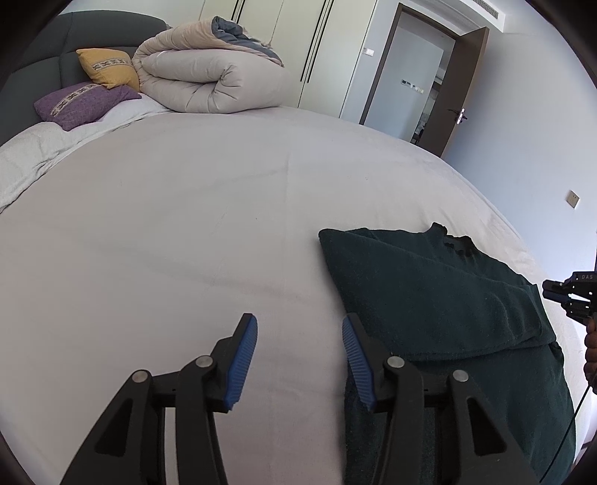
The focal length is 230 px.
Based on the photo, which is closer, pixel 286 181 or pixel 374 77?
pixel 286 181

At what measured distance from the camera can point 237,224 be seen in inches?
8.67

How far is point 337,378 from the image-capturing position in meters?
0.131

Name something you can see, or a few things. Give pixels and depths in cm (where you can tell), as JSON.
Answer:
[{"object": "dark green knitted sweater", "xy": [440, 298], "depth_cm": 18.6}, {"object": "white bed sheet", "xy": [186, 224], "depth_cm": 20.4}, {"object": "rolled beige duvet", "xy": [212, 71], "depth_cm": 53.6}, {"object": "open brown door", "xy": [462, 89]}]

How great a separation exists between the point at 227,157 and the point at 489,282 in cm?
44.3

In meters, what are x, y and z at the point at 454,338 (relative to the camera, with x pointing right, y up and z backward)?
(0.137, -0.071, -0.158)

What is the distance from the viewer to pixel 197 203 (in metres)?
0.232

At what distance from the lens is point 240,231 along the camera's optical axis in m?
0.213

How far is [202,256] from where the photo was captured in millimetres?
180

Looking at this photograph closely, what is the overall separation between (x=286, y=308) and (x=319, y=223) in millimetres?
121

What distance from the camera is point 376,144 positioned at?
71.4cm

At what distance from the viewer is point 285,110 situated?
871 mm

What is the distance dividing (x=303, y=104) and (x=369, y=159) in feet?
5.078

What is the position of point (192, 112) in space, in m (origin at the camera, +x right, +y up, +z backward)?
(-0.370, 0.513, -0.619)

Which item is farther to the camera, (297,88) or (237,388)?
(297,88)

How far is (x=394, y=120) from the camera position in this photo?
261.8cm

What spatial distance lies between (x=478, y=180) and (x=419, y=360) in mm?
1911

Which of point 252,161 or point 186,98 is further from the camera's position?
point 186,98
